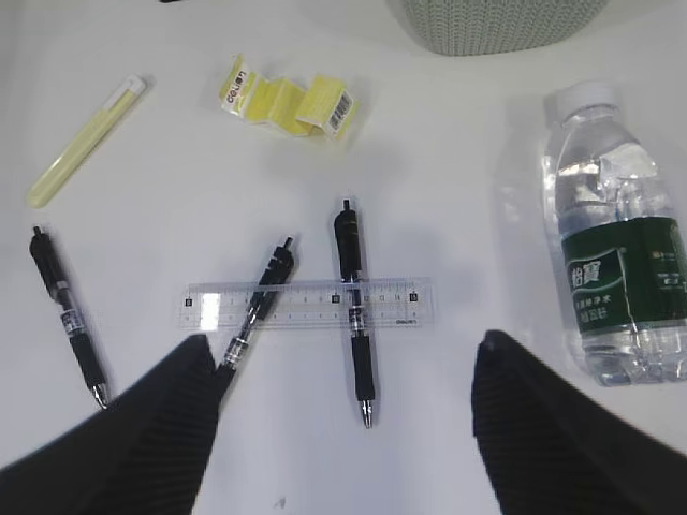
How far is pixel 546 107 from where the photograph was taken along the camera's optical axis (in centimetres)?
36.6

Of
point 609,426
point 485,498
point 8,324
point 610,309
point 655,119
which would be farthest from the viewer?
point 8,324

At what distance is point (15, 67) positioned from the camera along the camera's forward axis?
451 millimetres

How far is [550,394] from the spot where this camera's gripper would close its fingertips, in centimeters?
4.8

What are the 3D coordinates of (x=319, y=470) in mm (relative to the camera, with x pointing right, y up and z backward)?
(-16, -143, -324)

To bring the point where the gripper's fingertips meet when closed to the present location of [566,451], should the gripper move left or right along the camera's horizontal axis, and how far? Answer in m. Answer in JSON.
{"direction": "right", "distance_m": 0.032}

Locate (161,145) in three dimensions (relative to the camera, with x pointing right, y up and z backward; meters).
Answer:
(-0.142, 0.071, -0.407)

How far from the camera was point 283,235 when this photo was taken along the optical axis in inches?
14.58

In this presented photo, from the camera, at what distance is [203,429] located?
0.108 meters

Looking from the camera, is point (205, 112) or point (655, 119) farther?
point (205, 112)

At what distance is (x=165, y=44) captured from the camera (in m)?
0.432

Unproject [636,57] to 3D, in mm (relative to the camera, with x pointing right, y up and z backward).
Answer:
(200, 124, -366)

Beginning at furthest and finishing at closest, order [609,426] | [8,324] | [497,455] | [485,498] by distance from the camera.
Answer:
[8,324], [485,498], [497,455], [609,426]

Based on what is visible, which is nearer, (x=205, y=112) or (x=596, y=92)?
(x=596, y=92)

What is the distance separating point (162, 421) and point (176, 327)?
0.956ft

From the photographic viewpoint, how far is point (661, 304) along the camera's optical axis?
265mm

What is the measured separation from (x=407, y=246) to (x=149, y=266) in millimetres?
185

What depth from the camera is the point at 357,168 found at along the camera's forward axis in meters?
0.375

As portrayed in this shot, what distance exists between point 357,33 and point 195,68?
0.131 m

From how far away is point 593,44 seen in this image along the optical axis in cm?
37.4

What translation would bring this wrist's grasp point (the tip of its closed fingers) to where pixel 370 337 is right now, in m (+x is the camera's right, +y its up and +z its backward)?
(0.017, -0.039, -0.219)

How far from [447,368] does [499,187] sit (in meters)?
0.125

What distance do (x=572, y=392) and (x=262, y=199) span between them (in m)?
0.312

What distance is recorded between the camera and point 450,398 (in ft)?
1.062

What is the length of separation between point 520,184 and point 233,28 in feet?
0.840

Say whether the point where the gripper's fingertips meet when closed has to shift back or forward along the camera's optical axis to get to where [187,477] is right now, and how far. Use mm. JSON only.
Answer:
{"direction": "back", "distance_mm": 22}
